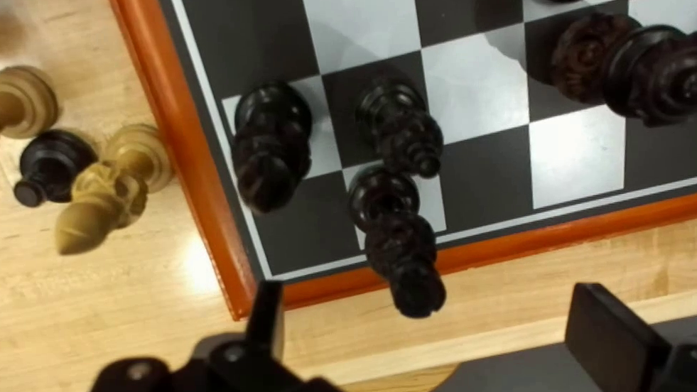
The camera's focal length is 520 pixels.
Question: I'm about to grab the adjoining pale square located at (575, 139). How wide is it (centimetres)? Leave out the unit.
Answer: 4.0

Question: Tell me the distance between the adjoining pale square located at (575, 139) and the chessboard located at (560, 177). Use centimetres. Leave out the unit.
Answer: 1.7

Question: How far away from the viewer does the chessboard located at (560, 177) sit (centimetres)? Leave out the unit.
Answer: 22.6

